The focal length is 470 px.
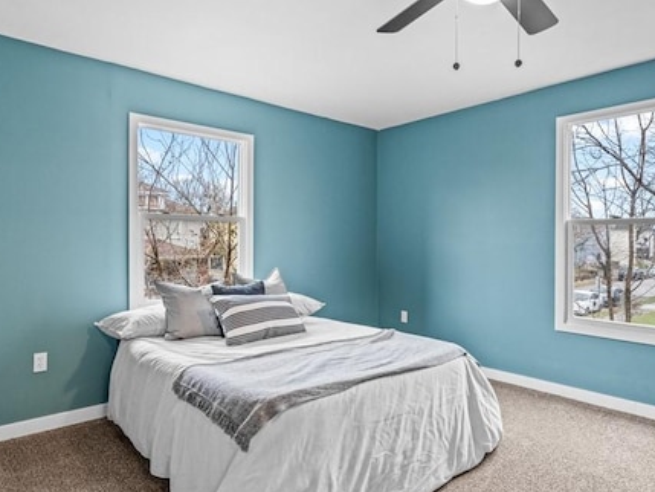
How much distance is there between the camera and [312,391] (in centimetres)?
198

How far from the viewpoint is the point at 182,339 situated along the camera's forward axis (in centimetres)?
300

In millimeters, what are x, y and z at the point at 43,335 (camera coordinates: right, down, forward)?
(-1793, 560, 2985)

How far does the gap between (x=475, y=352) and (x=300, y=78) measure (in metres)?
2.83

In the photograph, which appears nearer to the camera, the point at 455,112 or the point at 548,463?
the point at 548,463

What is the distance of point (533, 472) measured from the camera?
249 cm

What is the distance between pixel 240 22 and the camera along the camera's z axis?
8.62 feet

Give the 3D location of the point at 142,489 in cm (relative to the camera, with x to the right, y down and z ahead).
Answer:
(-90, 119, 234)

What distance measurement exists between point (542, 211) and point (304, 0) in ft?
8.34

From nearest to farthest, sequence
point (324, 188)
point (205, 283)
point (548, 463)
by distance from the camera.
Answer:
point (548, 463) < point (205, 283) < point (324, 188)

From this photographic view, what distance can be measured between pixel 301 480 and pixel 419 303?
3105mm

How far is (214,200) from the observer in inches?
152

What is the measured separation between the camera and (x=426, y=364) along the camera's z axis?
244 cm

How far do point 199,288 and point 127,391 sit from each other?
33.8 inches

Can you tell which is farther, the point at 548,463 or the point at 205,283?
the point at 205,283

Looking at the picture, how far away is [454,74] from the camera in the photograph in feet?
11.2

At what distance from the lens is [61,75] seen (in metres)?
3.02

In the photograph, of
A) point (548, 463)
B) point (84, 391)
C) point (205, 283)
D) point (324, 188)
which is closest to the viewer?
point (548, 463)

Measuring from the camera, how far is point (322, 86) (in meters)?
3.71

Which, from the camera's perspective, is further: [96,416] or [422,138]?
[422,138]

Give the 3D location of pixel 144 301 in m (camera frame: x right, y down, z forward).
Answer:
(-1.33, 0.40, 3.41)

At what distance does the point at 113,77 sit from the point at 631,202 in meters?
3.82

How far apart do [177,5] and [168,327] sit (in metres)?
1.92
